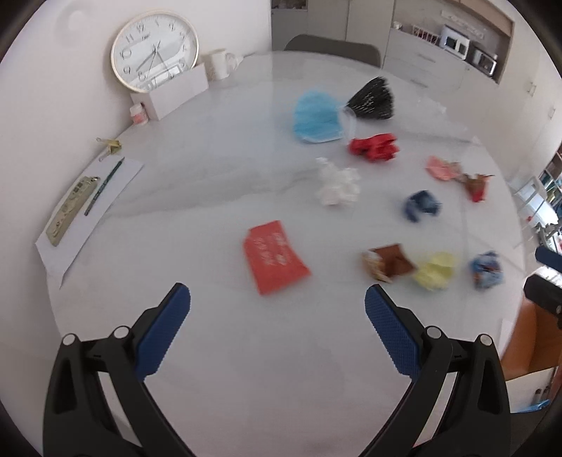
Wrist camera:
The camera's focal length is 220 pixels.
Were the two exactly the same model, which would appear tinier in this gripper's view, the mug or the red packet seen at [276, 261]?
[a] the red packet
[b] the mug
b

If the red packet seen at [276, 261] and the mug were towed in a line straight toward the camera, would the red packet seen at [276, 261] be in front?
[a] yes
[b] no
a

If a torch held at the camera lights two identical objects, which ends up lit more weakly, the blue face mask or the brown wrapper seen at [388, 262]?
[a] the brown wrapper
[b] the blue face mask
b

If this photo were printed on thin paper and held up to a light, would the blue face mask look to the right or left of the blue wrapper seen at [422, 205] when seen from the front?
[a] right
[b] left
b

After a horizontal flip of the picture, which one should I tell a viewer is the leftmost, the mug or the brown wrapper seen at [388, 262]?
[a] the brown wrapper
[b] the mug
a

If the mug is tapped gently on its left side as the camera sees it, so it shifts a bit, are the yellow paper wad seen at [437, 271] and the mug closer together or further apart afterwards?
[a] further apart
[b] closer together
b

